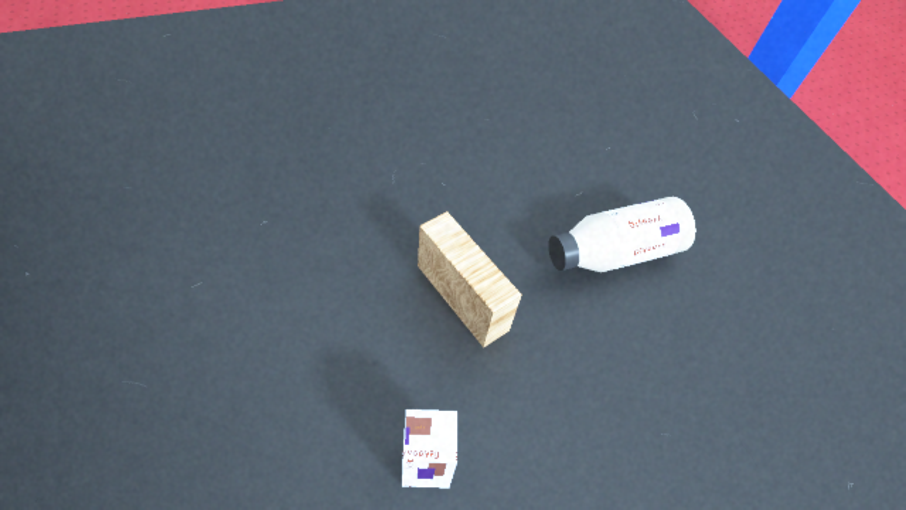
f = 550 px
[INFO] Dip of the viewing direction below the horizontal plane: 55 deg
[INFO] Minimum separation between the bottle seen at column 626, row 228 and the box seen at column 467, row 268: 2.5 in
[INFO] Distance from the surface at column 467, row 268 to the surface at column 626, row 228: 5.6 in
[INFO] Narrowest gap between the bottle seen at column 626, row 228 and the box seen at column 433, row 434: 6.5 in
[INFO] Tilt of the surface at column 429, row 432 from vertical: 90 deg
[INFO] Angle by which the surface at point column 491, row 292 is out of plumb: 90 deg
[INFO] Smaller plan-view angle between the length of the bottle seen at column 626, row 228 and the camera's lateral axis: 19 deg
